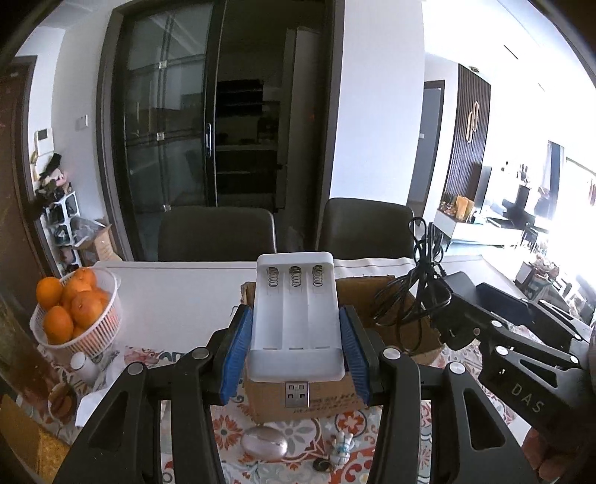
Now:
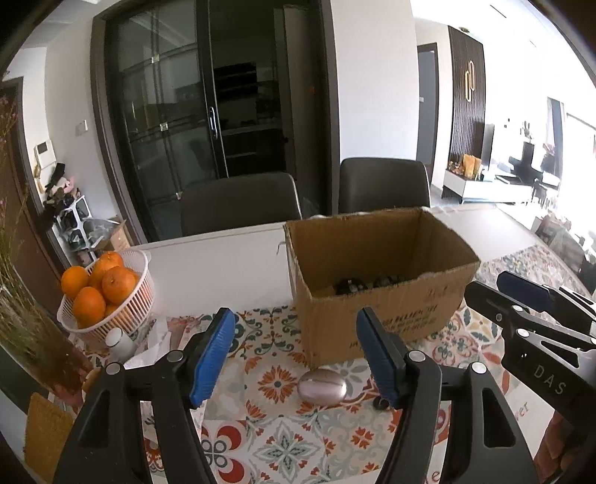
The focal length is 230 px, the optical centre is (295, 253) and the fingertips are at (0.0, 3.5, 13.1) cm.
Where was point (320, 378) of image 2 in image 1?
[262, 436]
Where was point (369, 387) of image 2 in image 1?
[312, 448]
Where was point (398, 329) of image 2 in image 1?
[344, 402]
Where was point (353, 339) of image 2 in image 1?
[296, 408]
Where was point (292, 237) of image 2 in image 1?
[248, 299]
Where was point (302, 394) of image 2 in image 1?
[244, 447]
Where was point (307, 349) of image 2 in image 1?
[252, 408]
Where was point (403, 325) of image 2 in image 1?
[350, 400]
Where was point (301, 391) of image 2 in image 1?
[243, 444]
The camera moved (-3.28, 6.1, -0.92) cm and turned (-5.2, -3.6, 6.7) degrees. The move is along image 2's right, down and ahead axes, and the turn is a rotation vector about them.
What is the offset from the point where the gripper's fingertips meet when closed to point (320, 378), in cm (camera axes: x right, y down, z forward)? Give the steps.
Match in image 1: (262, 436)
Lens distortion: too large to triangulate
Depth by eye ~ 25.6 cm
Right of the camera ~ 3.1 cm
Down from the camera ~ 15.7 cm
Offset = (right, down, depth) - fingertips = (3.1, 15.7, 25.6) - (0.0, 3.5, 13.1) = (3.1, 12.2, 12.5) cm
If I closed now, would that point be between the fingertips? no
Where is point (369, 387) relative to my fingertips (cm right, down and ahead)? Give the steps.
Match in image 1: (312, 448)
Lens distortion: too large to triangulate
Depth by eye ~ 26.1 cm
Right of the camera ~ 10.1 cm
Down from the camera ~ 18.2 cm
Offset = (right, down, depth) - fingertips = (10.1, 18.2, 26.1) - (0.0, 3.5, 13.1) = (10.1, 14.7, 13.0) cm
If I closed now, would that point be between the fingertips? no
